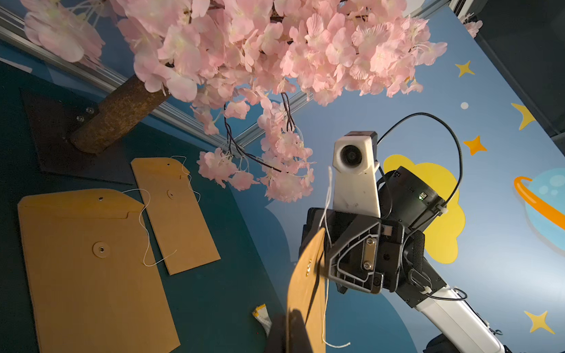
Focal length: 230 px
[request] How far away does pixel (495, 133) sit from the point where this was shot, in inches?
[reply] About 26.7 inches from the camera.
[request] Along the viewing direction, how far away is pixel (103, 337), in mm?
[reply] Somewhere near 284 millimeters.
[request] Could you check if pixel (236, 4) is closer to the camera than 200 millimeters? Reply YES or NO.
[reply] NO.
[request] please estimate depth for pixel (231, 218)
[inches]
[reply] The depth is 28.5 inches.
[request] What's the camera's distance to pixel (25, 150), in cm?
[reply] It's about 31.7 centimeters away.
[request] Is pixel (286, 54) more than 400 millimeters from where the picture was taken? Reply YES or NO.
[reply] NO.
